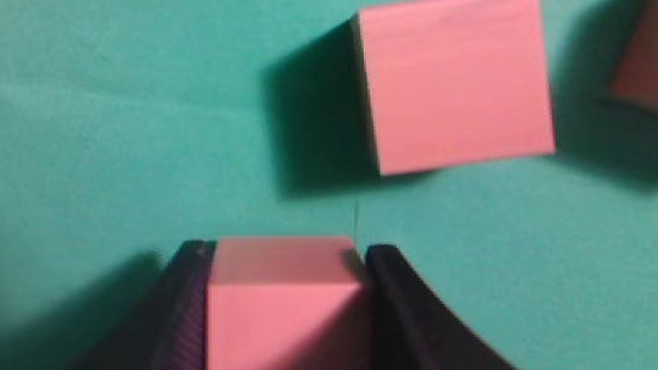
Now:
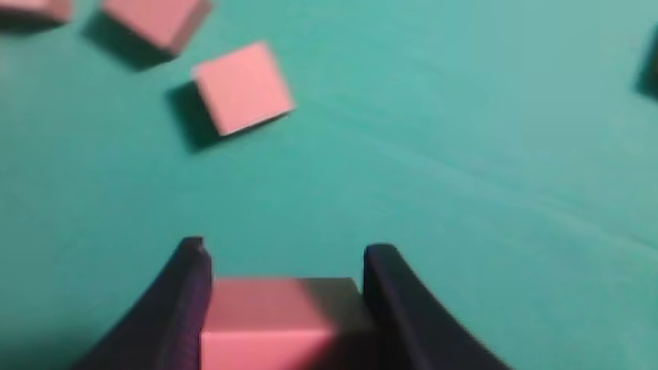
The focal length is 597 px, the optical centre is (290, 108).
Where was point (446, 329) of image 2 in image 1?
on the gripper
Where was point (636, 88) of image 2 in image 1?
out of view
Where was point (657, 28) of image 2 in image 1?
out of view
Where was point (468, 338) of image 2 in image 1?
on the gripper
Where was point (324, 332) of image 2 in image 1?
moved
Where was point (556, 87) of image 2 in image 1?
out of view
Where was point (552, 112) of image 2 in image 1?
out of view
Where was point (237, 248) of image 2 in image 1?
out of view
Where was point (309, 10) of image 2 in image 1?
out of view
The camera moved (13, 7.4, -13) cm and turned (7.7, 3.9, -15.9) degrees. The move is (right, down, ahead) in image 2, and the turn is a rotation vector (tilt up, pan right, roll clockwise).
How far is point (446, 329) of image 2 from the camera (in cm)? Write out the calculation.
Same point in image 1: it moves with the camera, so can't triangulate
Estimated depth ≈ 8.6 cm
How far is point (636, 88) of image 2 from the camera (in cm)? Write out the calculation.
Same point in image 1: out of view, so can't triangulate
Estimated depth ≈ 26.8 cm
